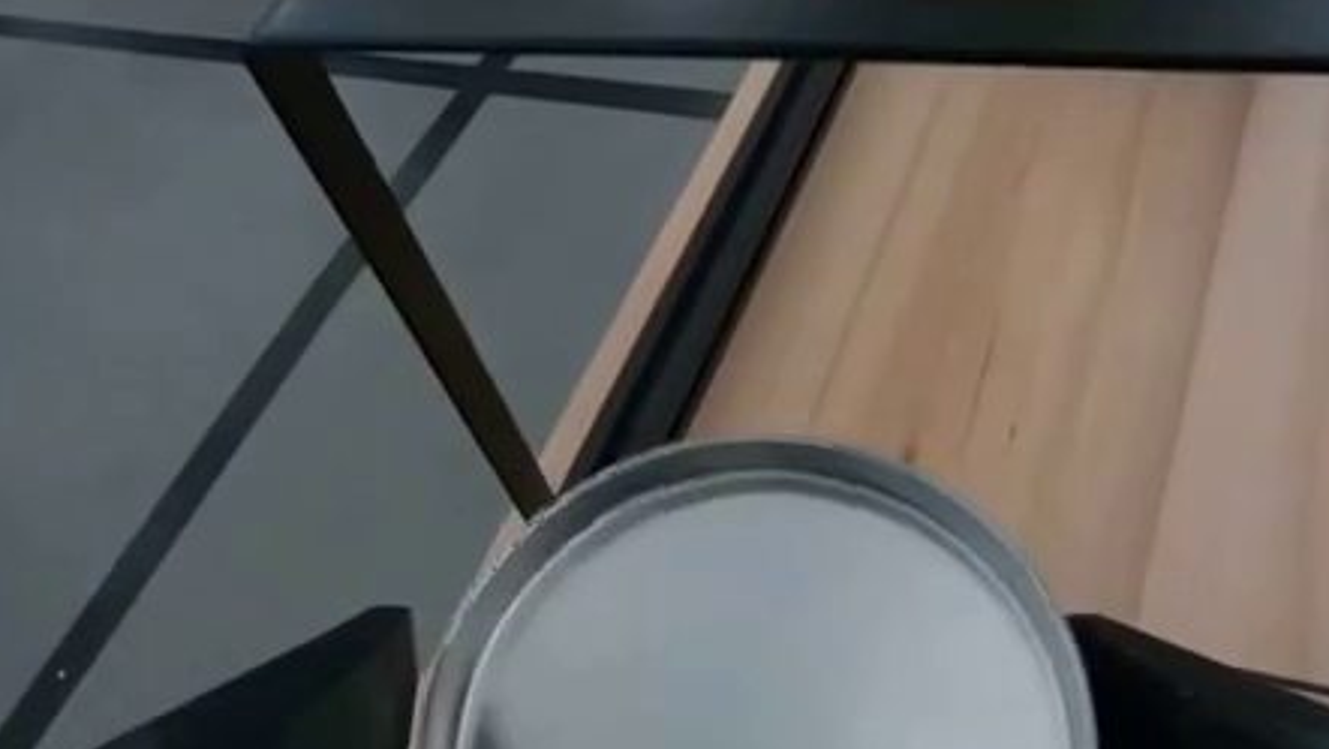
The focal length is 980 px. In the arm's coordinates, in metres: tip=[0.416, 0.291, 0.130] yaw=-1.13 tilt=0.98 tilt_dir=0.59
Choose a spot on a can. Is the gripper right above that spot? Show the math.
Can: pixel (762, 747)
Spot straight below the gripper: (761, 667)
Error right in the image ≈ 0.001 m
Error up in the image ≈ -0.015 m
Image right, in the arm's axes = (cos(yaw), sin(yaw)) = (cos(-1.13), sin(-1.13)) = (0.427, -0.904)
Image up, in the arm's axes = (-sin(yaw), cos(yaw)) = (0.904, 0.427)
Move = error right · image right + error up · image up = 0.001 · (0.427, -0.904) + (-0.015) · (0.904, 0.427) = (-0.013, -0.007) m
New position = tip + move = (0.416, 0.291) + (-0.013, -0.007) = (0.403, 0.284) m
Length of the move = √((-0.013)² + (-0.007)²) = 0.015 m
Lined up (within 0.02 m)? 0.015 < 0.02, so yes
